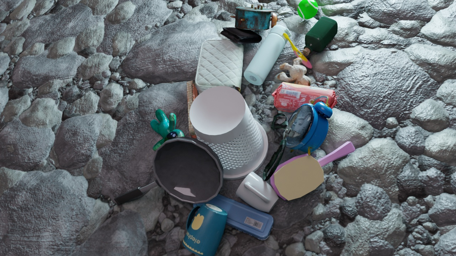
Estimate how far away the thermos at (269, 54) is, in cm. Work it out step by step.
Edge pixels: (284, 26), (250, 82)
Physical size across the line of sight ~ 20.4 cm
Size in the image = sqrt((284 - 250)**2 + (82 - 26)**2) = 66 px
Focal length ~ 330 px
Distance = focal length * physical size / size in the image = 330 * 20.4 / 66 = 102.0 cm
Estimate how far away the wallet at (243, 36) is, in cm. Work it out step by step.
Edge pixels: (220, 32), (261, 39)
Physical size across the line of sight ~ 13.5 cm
Size in the image = sqrt((261 - 220)**2 + (39 - 32)**2) = 42 px
Distance = focal length * physical size / size in the image = 330 * 13.5 / 42 = 106.1 cm
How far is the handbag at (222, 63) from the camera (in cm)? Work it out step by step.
Edge pixels: (219, 39), (219, 85)
Physical size across the line of sight ~ 14.4 cm
Size in the image = 85 - 39 = 46 px
Distance = focal length * physical size / size in the image = 330 * 14.4 / 46 = 103.3 cm
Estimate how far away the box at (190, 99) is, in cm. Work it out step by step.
Edge pixels: (192, 80), (194, 138)
Physical size across the line of sight ~ 17.1 cm
Size in the image = sqrt((194 - 192)**2 + (138 - 80)**2) = 58 px
Distance = focal length * physical size / size in the image = 330 * 17.1 / 58 = 97.3 cm
